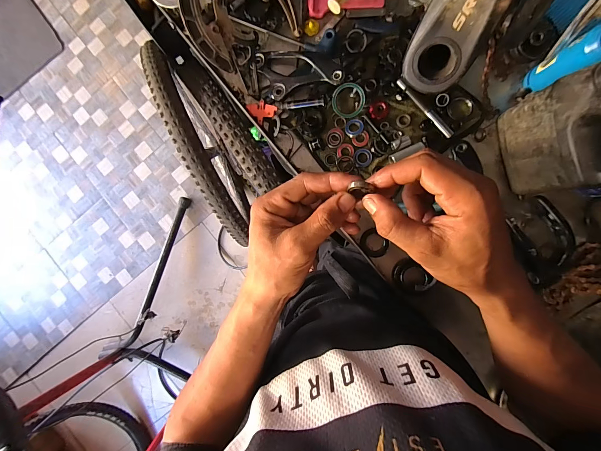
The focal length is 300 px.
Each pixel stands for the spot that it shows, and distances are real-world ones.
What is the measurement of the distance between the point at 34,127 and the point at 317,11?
1.586 metres

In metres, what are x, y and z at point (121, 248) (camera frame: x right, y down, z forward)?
(-0.852, 0.108, 1.427)

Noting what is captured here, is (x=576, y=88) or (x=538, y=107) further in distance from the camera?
(x=538, y=107)

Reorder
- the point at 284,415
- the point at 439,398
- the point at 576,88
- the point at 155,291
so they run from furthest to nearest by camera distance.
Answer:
the point at 155,291, the point at 576,88, the point at 284,415, the point at 439,398

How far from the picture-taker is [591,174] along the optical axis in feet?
1.085

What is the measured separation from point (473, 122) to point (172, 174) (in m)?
1.260

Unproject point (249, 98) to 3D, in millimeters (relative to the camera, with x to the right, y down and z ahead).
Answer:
(-88, -216, 511)

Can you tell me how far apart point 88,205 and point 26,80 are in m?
0.637

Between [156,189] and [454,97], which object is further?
[156,189]

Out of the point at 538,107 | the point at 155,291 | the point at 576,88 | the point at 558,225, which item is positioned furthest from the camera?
the point at 155,291

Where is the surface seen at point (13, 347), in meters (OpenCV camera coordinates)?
(-1.423, 0.605, 1.483)

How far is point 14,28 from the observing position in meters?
1.386

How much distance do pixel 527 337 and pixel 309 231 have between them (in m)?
0.205

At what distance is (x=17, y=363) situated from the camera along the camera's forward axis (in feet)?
4.788

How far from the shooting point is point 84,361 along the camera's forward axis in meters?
1.296

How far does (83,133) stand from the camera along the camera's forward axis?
1.413m

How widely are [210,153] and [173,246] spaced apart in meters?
0.608

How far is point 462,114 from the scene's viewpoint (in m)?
0.478

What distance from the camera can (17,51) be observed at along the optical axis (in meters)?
1.404

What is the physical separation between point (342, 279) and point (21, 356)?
1837 millimetres

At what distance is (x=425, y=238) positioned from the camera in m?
0.228

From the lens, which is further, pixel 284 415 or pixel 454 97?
pixel 454 97

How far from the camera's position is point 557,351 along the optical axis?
261 millimetres
